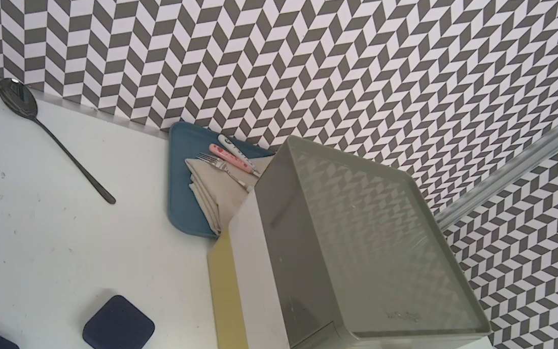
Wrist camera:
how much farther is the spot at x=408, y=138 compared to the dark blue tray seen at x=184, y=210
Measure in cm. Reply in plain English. By about 26.3 centimetres.
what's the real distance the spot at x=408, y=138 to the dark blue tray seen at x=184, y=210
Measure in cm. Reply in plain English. Roughly 49.1 centimetres.
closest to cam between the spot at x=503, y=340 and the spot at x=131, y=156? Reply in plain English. The spot at x=131, y=156 is the nearer one.
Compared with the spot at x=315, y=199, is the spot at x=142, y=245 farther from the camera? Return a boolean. True
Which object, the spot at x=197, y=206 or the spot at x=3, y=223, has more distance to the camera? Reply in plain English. That would be the spot at x=197, y=206.
